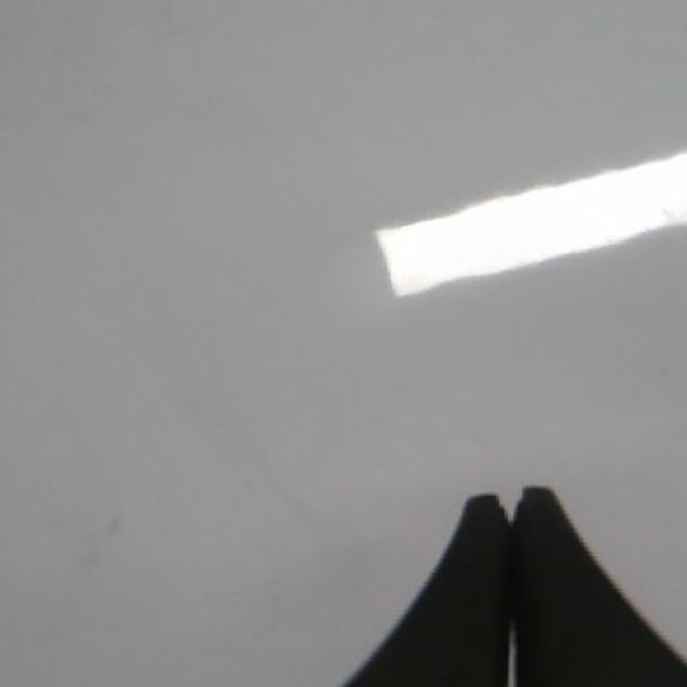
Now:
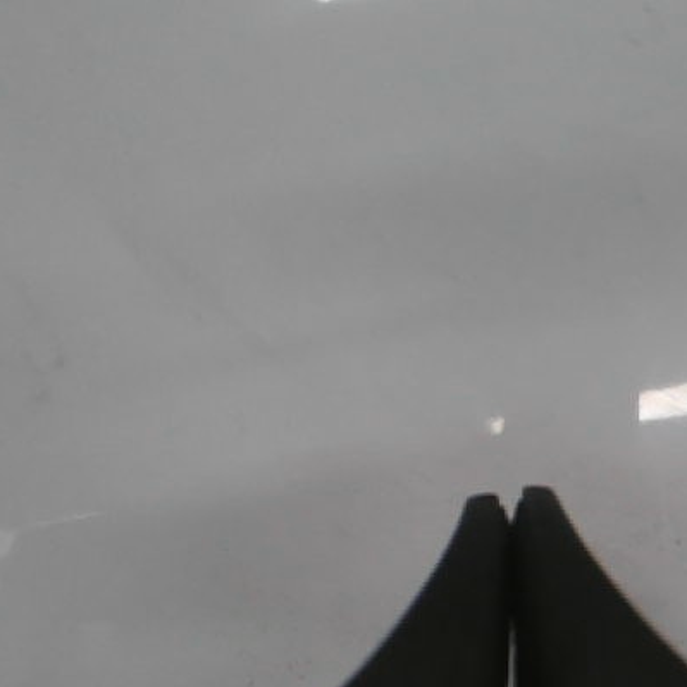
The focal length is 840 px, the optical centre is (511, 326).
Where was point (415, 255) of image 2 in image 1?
[456, 426]
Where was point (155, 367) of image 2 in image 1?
[203, 532]
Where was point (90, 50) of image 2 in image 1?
[191, 253]
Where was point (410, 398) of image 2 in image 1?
hidden
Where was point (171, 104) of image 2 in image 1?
[253, 295]
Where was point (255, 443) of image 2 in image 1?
[288, 612]
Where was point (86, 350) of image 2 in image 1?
[142, 515]
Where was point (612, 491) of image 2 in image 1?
hidden
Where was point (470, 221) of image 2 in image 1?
[509, 394]
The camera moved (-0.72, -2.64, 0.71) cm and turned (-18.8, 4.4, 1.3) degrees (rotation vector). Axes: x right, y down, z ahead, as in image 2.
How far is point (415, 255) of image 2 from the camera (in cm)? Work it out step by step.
Same point in image 1: (456, 426)
Lens distortion: small
Corrected for the turn = (456, 426) rotated by (18.8, -4.4, -1.3) degrees = (388, 149)
Disparity in y = 149 - 255 = -106 px
Pixels from centre = 149 - 326 = -177 px
Depth = (focal length * move down - pixels from centre * move ahead) / disparity = (840 * (-2.64) - (-177) * 0.71) / (-106) = (-2217.6 - (-125.67)) / (-106) = -2091.93 / (-106) = 19.7 cm
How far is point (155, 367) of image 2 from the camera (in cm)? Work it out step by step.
Same point in image 1: (203, 532)
Lens distortion: small
Corrected for the turn = (203, 532) rotated by (18.8, -4.4, -1.3) degrees = (138, 262)
Disparity in y = 262 - 367 = -105 px
Pixels from centre = 262 - 326 = -64 px
Depth = (focal length * move down - pixels from centre * move ahead) / disparity = (840 * (-2.64) - (-64) * 0.71) / (-105) = (-2217.6 - (-45.44)) / (-105) = -2172.16 / (-105) = 20.7 cm
